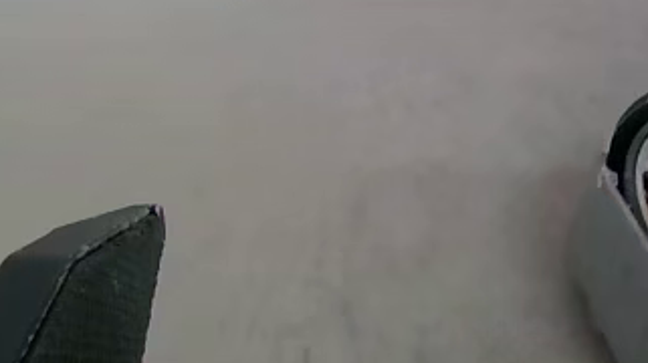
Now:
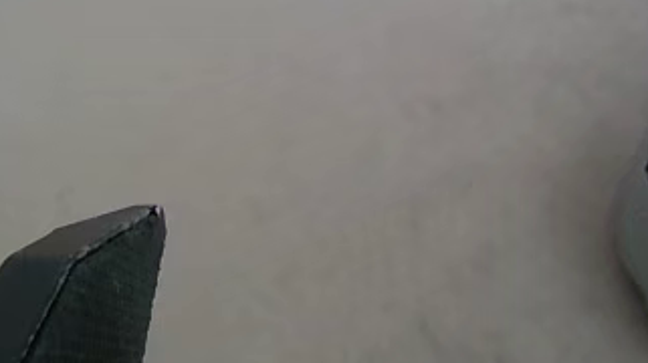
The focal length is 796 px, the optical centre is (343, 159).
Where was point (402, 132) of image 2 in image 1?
[479, 156]
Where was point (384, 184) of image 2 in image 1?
[455, 203]
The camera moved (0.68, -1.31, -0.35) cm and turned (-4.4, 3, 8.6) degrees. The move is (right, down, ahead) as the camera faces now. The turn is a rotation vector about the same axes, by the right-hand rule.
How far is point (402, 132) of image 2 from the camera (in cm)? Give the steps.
In image 1: (479, 156)
Lens distortion: small
Without the rotation = (479, 156) rotated by (4.4, -3, -8.6) degrees = (431, 78)
Shift in y = 78 − 132 = -54 px
Pixels from centre = 78 − 159 = -81 px
Depth = (focal length × move down − pixels from centre × move ahead) / shift = (796 × (-1.31) − (-81) × (-0.35)) / (-54) = (-1042.76 − 28.35) / (-54) = -1071.11 / (-54) = 19.8 cm
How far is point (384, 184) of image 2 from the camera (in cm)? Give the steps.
In image 1: (455, 203)
Lens distortion: small
Without the rotation = (455, 203) rotated by (4.4, -3, -8.6) degrees = (414, 128)
Shift in y = 128 − 184 = -56 px
Pixels from centre = 128 − 159 = -31 px
Depth = (focal length × move down − pixels from centre × move ahead) / shift = (796 × (-1.31) − (-31) × (-0.35)) / (-56) = (-1042.76 − 10.85) / (-56) = -1053.61 / (-56) = 18.8 cm
